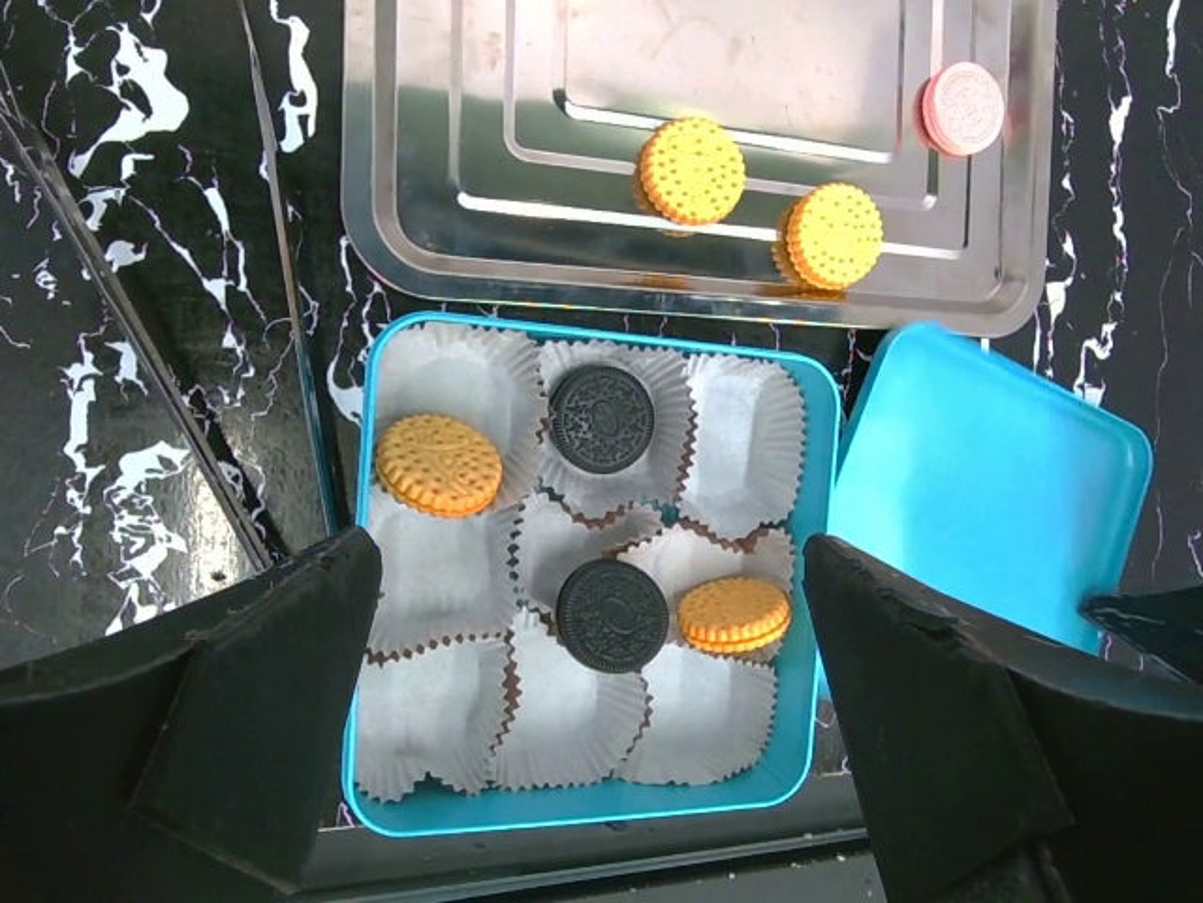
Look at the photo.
In image coordinates, is the black cookie at pixel <611, 610> located right or left of the blue lid at pixel <984, 480>? Answer: Left
Imagine someone sliding the blue lid at pixel <984, 480> over to the steel tray at pixel <499, 121>. Right or left, in the image? Answer: Left
Measured from the camera's view, what's the offset of the orange cookie at pixel <440, 469> from the blue lid at pixel <984, 480> in left/right, up/down and forward/back? Answer: 26.4 cm to the left, 0.8 cm up and 11.2 cm back
Does the black cookie at pixel <611, 610> span more than 3 cm in width? Yes or no? Answer: Yes
Is the blue lid at pixel <984, 480> located up or down from the steel tray at pixel <499, 121>, as seen in the picture? Answer: Down
Is the orange cookie at pixel <440, 469> less broad than 2.5 cm? Yes or no? Answer: No
On screen, relative to the black cookie at pixel <611, 610>, is the steel tray at pixel <499, 121> up or down? Answer: Up
